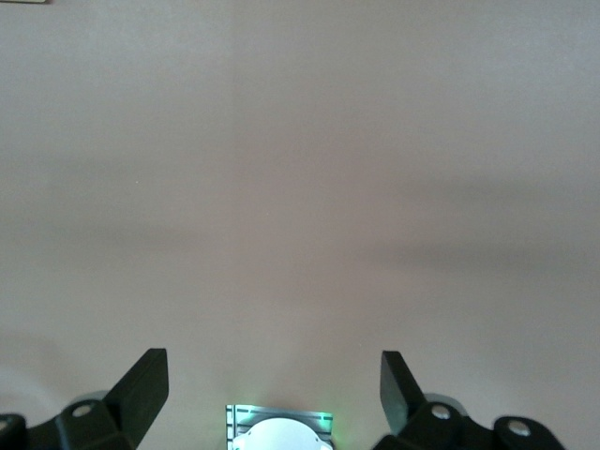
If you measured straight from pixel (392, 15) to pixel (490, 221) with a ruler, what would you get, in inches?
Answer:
11.8 in.
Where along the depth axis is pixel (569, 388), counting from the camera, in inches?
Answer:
23.2 in.
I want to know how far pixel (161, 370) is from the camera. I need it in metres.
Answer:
0.144 m.
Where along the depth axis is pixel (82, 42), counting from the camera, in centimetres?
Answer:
45.8 cm.
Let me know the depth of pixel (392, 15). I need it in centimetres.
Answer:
42.5 cm.
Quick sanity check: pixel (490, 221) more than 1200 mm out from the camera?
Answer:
Nope.
